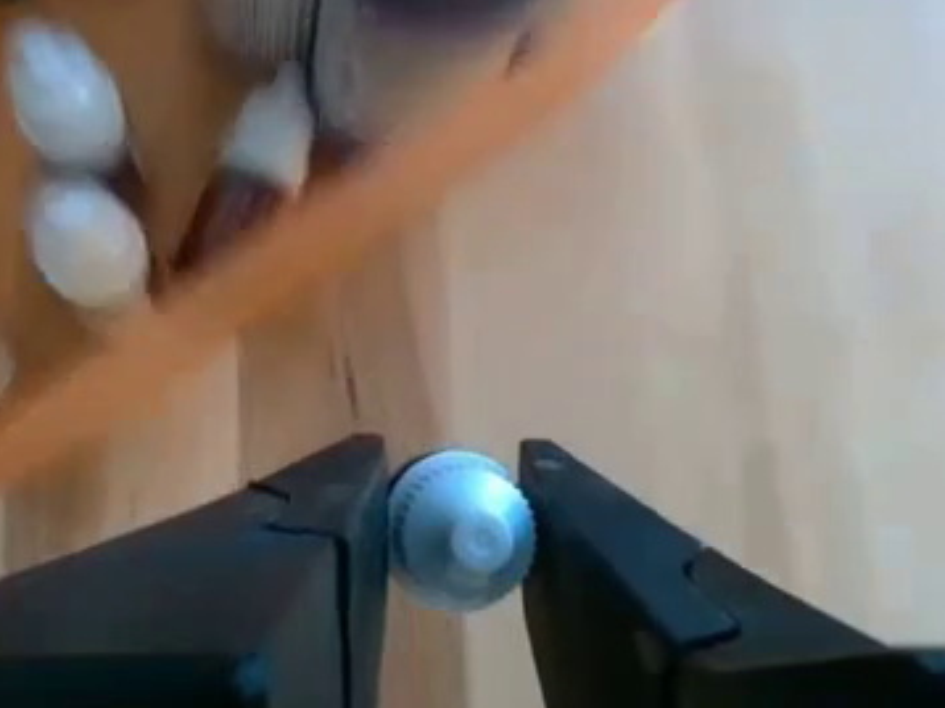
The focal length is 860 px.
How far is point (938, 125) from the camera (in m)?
0.196
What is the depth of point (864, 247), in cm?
18.6
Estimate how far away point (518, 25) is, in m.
0.130
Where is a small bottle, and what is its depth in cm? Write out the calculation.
Location: (457, 527)
Opposite edges: (461, 450), (461, 611)
Span in pixels = 611 − 450 = 161 px
True span ≈ 1.7 cm
Depth = focal length × true span ÷ span in pixels = 860 × 1.7 ÷ 161 = 9.1 cm
